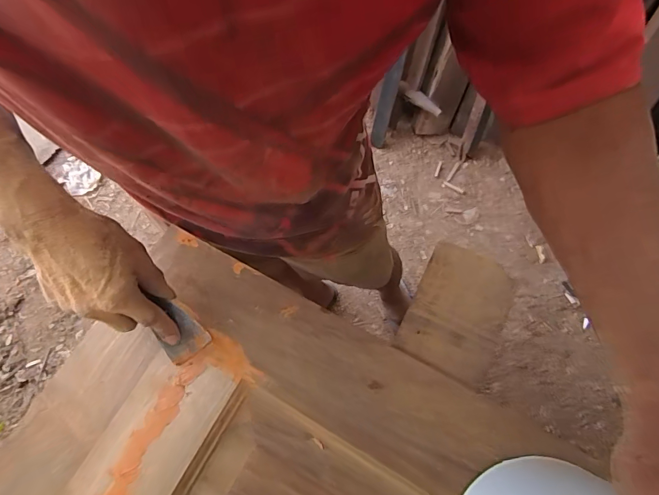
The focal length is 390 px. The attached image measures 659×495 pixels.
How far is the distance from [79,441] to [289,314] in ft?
0.81

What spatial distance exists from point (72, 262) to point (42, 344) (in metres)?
1.27

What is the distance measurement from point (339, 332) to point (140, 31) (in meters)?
0.32

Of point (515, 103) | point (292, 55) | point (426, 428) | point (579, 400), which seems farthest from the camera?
point (579, 400)

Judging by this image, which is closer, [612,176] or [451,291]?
[612,176]

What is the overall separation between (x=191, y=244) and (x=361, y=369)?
24.5cm

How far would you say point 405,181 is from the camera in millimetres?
1429

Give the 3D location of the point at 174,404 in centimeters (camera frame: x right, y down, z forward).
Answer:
(-16.0, 16.3, 40.3)

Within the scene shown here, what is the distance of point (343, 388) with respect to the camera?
402 mm

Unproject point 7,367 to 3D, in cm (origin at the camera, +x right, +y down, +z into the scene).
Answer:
(-105.4, 39.3, 127.4)

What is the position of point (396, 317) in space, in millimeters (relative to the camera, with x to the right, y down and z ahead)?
(188, 196, 1099)

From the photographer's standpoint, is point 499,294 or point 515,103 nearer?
point 515,103

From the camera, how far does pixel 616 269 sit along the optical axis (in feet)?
0.73

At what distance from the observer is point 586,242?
0.782 feet

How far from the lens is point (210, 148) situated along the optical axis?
28.1 centimetres

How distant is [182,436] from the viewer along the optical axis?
0.40 m

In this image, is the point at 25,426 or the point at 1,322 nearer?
the point at 25,426

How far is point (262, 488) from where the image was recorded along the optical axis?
14.88 inches

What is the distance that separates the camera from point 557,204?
0.25 metres

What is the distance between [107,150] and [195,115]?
8.0 cm

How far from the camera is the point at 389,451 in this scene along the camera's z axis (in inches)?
14.96

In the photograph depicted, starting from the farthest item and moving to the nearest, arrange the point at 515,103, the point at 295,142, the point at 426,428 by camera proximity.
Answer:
the point at 426,428 > the point at 295,142 > the point at 515,103

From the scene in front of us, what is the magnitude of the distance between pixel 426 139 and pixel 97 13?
53.67 inches
